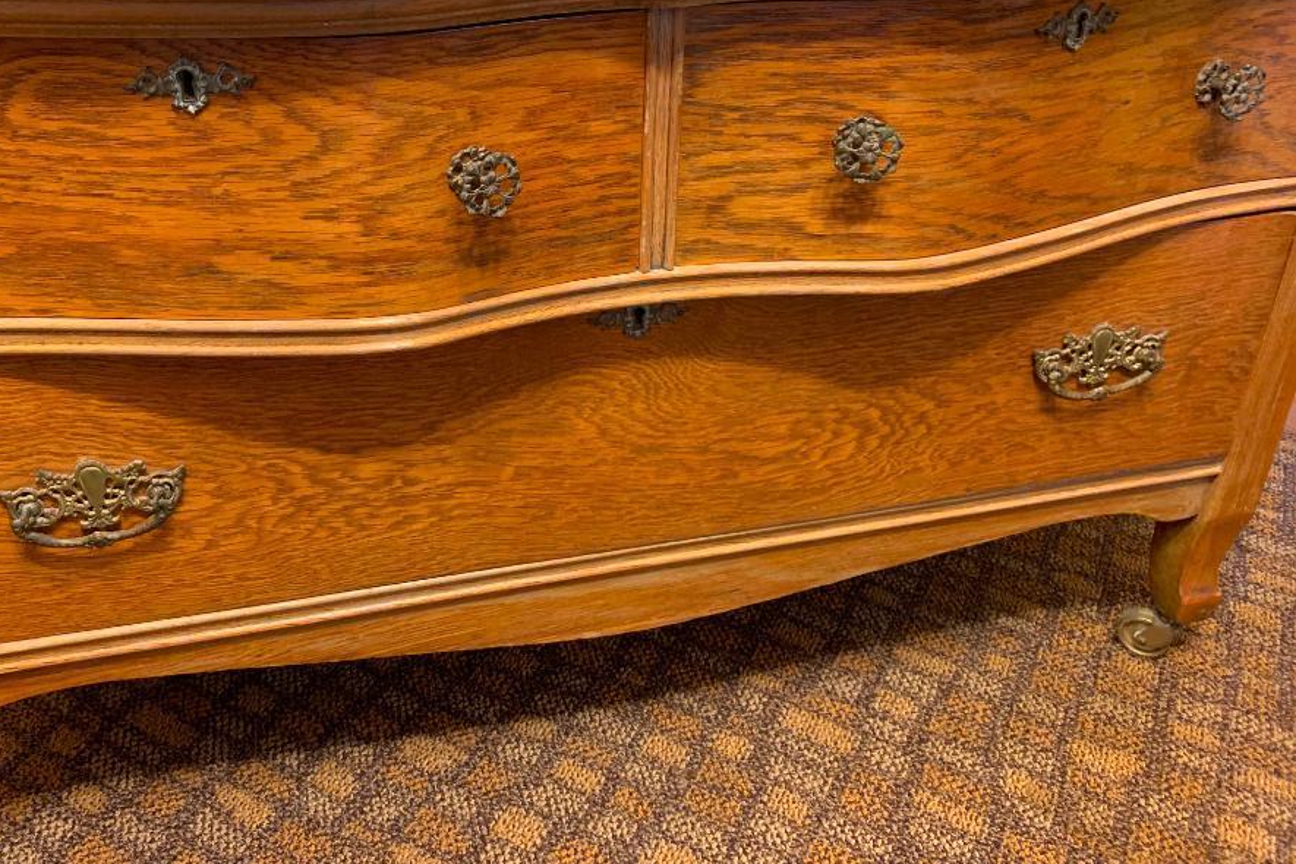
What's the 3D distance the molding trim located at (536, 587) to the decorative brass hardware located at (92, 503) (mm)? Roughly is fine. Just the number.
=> 310
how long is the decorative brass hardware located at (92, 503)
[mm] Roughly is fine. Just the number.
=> 109
